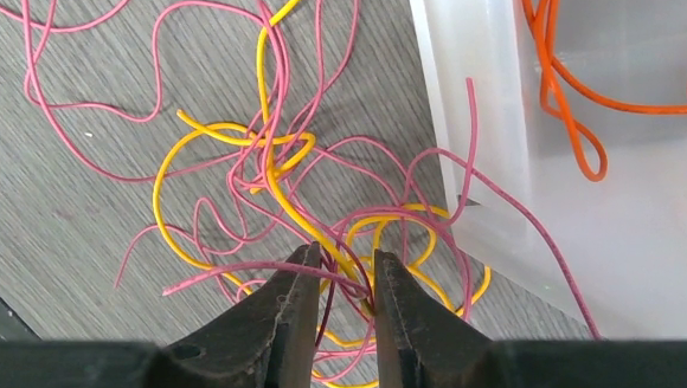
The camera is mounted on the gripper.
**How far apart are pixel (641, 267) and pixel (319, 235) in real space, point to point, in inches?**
4.2 in

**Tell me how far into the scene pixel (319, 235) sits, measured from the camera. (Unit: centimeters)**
16.5 cm

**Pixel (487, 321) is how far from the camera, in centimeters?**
19.0 cm

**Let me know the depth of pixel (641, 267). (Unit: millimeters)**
166 mm

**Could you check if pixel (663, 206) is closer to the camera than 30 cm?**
Yes

